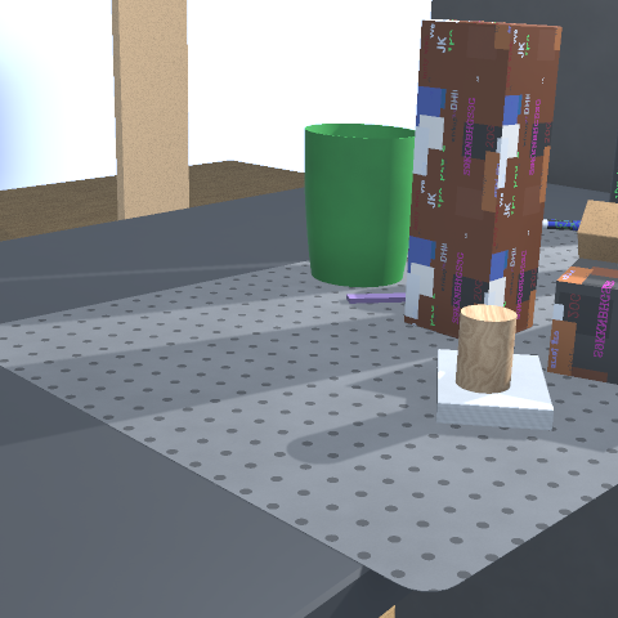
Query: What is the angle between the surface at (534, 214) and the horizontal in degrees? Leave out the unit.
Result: 90
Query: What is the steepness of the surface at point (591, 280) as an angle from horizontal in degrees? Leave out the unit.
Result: 1
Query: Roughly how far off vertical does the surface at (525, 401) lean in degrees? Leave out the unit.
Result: 90
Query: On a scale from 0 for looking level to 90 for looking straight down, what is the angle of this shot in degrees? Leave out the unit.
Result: 17
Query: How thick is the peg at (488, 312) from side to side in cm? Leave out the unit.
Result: 3.0
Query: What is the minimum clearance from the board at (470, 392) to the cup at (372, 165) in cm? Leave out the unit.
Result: 16.9
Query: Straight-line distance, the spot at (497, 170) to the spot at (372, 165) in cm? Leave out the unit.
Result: 14.1
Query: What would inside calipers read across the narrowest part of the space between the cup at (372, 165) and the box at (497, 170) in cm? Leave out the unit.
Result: 6.0
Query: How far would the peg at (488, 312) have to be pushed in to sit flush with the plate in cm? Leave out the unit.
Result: 4.0
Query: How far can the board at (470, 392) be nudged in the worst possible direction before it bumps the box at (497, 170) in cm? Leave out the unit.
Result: 4.2
